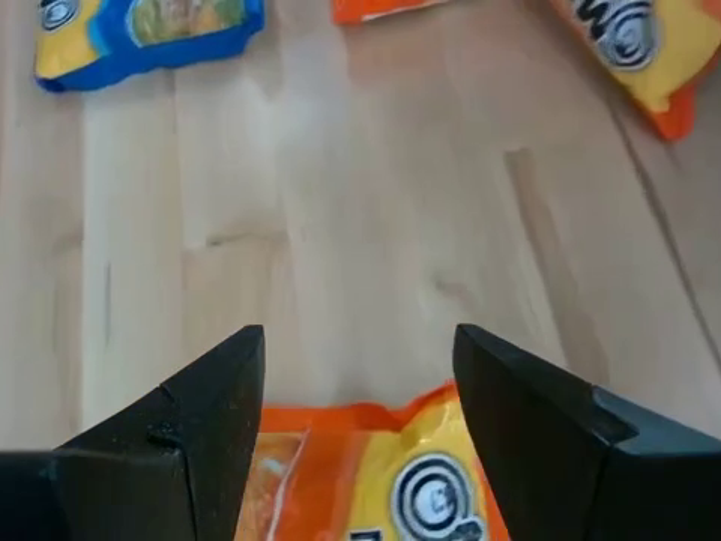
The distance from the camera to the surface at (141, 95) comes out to 22.1 cm.
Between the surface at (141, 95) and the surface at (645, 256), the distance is 21.6 cm.
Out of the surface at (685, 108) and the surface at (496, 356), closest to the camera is the surface at (496, 356).
